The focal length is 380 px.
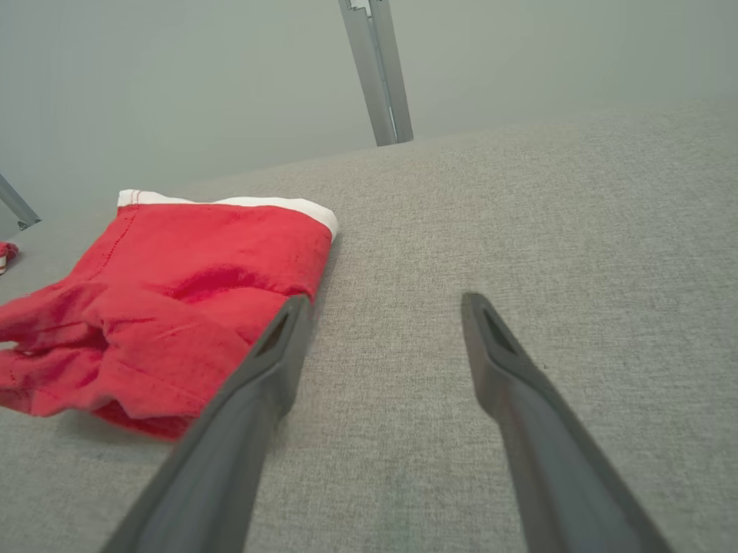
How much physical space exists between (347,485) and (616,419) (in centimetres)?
10.2

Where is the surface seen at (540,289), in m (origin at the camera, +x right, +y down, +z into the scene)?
(0.084, 0.006, 0.186)

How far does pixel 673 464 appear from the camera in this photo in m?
0.123

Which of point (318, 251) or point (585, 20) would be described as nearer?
point (318, 251)

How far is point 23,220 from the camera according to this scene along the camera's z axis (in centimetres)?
92.3

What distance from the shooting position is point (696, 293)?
16.5cm

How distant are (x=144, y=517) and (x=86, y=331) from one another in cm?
14.2

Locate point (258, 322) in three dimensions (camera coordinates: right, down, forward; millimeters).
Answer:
(-50, 21, 174)

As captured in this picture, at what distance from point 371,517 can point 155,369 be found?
98 millimetres

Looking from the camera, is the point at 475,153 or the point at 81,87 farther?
the point at 81,87

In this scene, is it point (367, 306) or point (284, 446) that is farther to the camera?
point (367, 306)

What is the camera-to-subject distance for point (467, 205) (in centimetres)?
25.3

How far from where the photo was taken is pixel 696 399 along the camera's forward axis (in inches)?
5.31

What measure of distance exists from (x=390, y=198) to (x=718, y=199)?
0.197m

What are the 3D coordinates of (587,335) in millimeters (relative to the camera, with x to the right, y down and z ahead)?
(94, 25, 162)

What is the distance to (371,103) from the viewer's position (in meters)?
0.625

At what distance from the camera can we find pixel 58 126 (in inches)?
29.66

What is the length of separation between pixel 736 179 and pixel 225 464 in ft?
0.981

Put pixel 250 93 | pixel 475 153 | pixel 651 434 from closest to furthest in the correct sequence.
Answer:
pixel 651 434 → pixel 475 153 → pixel 250 93

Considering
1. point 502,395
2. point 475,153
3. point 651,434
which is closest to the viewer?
point 502,395

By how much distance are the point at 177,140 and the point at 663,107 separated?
0.758m

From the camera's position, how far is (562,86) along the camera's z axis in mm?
555

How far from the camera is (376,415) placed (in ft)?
0.523
